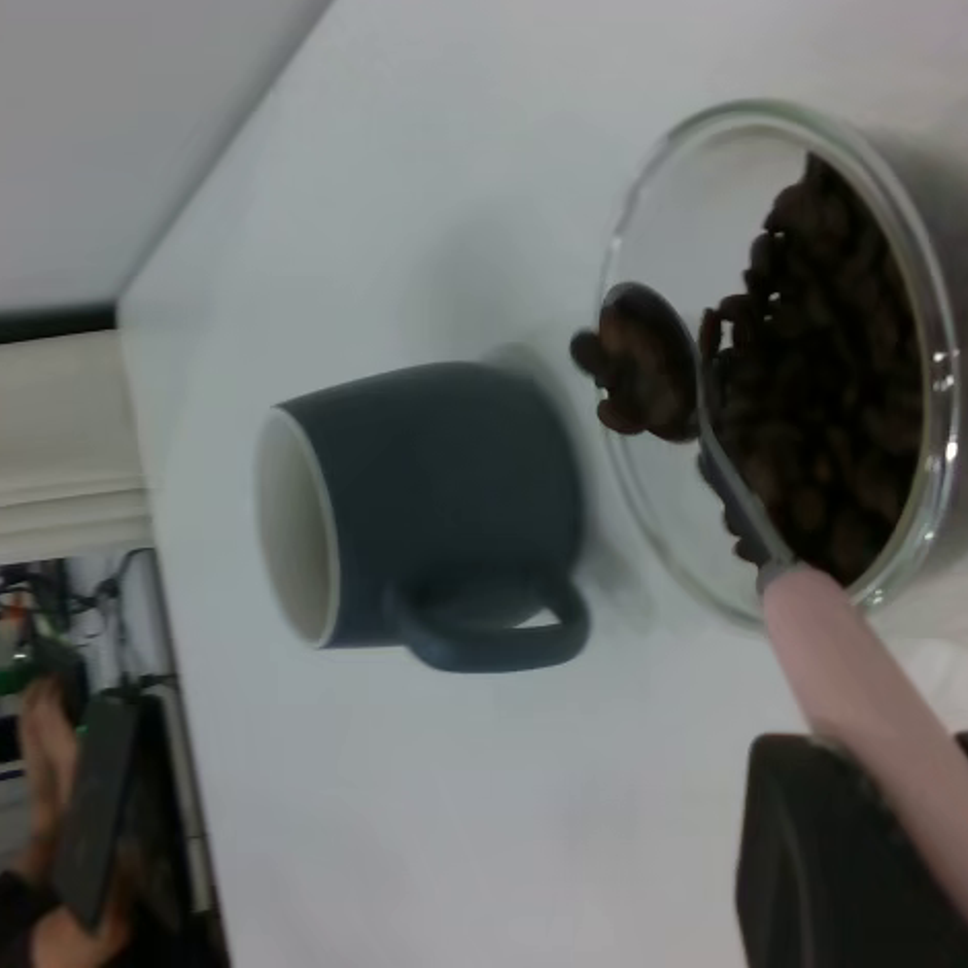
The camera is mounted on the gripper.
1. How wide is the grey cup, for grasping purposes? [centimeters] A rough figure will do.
11 centimeters
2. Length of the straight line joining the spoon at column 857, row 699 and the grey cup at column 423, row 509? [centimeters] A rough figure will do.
25 centimeters
